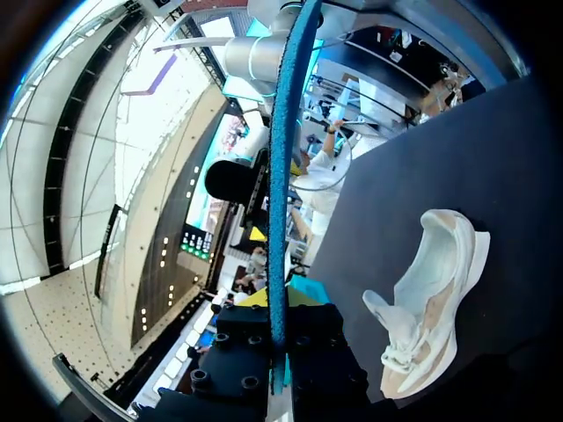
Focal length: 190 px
(1) Work out how far the spot at pixel 227,106 is from the spot at pixel 237,75. Give it in feet. Reply in plain English.
Solution: Close to 22ft.
(2) Could you tell me how far apart the spot at pixel 243,346 and the spot at pixel 192,249 really are? Give it in feet. Reply in plain English.
Solution: Somewhere around 24ft.
(3) what depth is the spot at pixel 161,330 at
Give it in feet. Reply in plain English.
Solution: Somewhere near 17ft.
(4) Which of the spot at pixel 227,106 or the spot at pixel 182,102 is the shorter distance from the camera? Reply in plain English.
Solution: The nearer one is the spot at pixel 182,102.
(5) Depth estimate for the spot at pixel 142,200, please. Give it in feet. Reply in plain English.
Solution: Around 14ft.
(6) Does the camera see the spot at pixel 237,75 from a shorter distance than the spot at pixel 243,346?
Solution: No
(7) What depth does the camera see the spot at pixel 192,249 at? Give it in feet. Reply in plain English.
Solution: Around 21ft.
